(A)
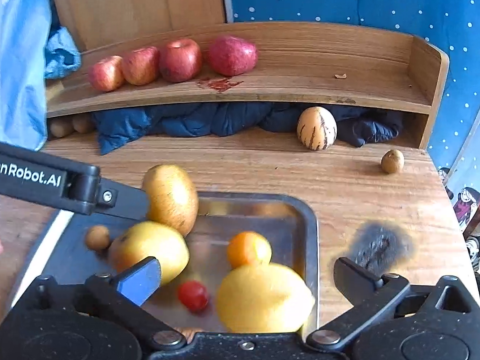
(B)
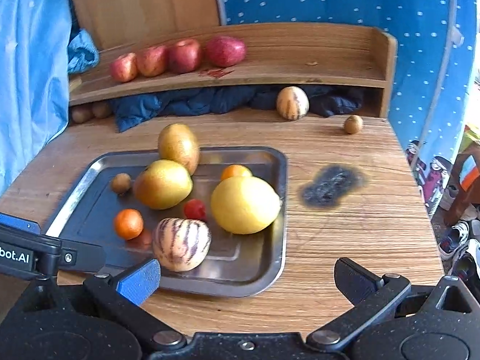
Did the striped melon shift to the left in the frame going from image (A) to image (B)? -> yes
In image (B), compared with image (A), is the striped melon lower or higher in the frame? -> lower
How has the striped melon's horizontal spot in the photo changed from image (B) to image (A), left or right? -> right
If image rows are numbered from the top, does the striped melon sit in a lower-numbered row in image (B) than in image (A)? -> no
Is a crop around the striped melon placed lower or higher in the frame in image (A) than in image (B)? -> higher
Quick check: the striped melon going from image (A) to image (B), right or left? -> left
